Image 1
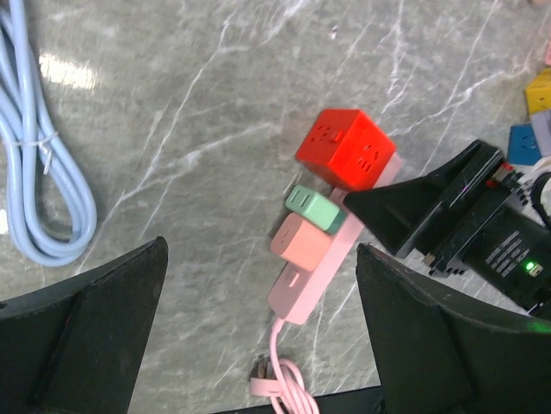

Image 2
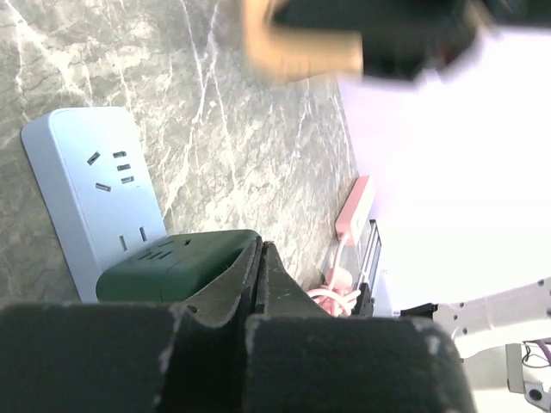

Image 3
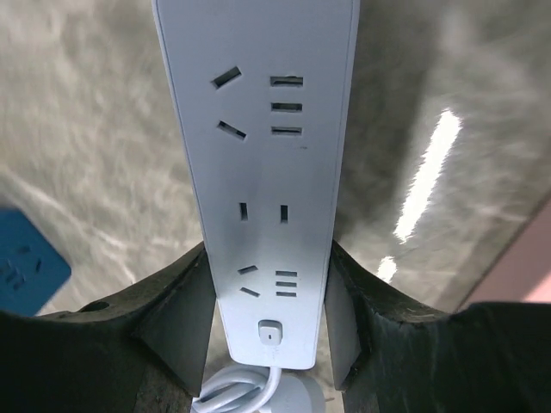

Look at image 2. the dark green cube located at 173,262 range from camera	0.137 m.
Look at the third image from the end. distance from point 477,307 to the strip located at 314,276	0.250 m.
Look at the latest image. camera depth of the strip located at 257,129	0.088 m.
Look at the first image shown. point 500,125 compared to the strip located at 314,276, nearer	The strip located at 314,276.
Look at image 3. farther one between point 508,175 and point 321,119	Point 508,175.
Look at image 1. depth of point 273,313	0.372 m.
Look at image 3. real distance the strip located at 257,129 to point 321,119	0.017 m.
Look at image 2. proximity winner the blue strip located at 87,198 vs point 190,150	The blue strip located at 87,198.
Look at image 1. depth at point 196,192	0.300 m.
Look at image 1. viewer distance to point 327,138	0.307 m.
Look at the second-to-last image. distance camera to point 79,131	0.147 m.
